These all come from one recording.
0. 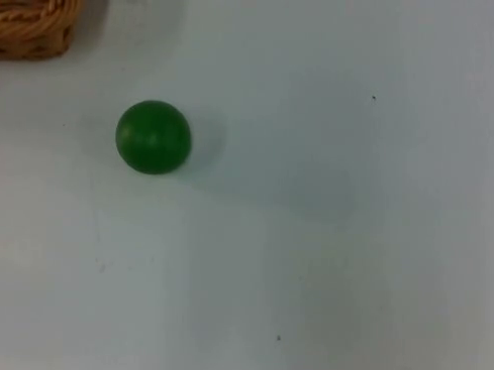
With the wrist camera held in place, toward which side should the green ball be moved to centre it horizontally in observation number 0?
Right.

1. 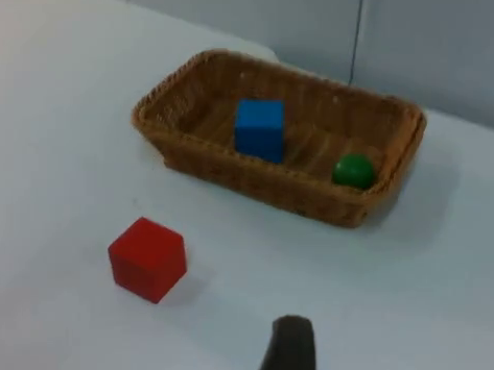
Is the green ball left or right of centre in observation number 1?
Right.

